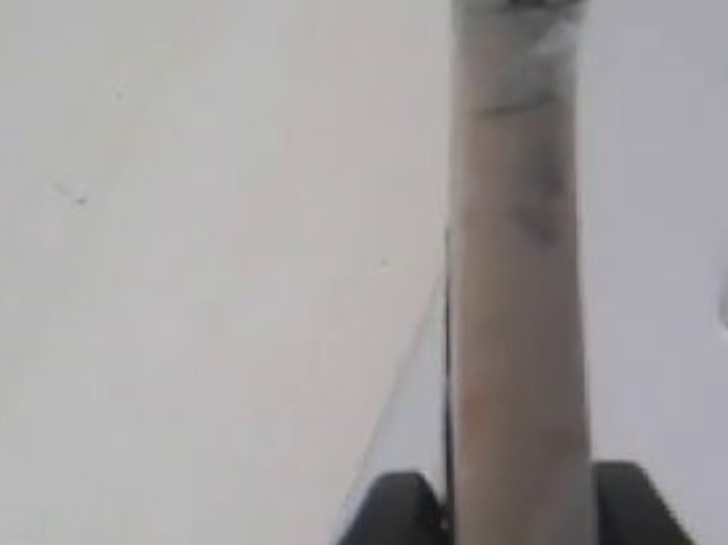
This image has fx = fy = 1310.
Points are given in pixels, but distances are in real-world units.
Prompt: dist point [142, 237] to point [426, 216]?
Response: 212 mm

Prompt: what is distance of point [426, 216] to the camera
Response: 526 mm

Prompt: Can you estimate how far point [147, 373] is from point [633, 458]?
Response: 244 mm

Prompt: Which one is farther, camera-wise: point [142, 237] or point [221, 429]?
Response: point [221, 429]

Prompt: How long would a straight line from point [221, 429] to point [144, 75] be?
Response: 144 mm

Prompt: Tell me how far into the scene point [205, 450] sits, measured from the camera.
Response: 408 mm

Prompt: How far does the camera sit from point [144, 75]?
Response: 305 mm

